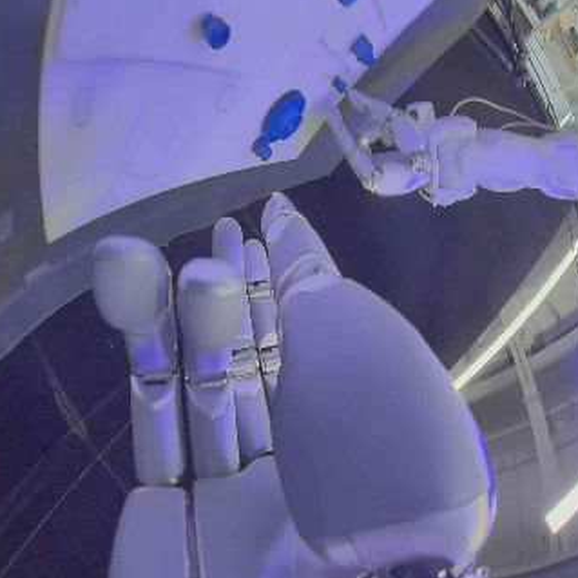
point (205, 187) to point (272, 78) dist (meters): 0.136
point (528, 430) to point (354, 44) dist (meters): 2.886
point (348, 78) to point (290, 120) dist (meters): 0.136
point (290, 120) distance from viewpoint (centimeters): 26.5
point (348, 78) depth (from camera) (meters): 0.312
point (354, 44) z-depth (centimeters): 22.3
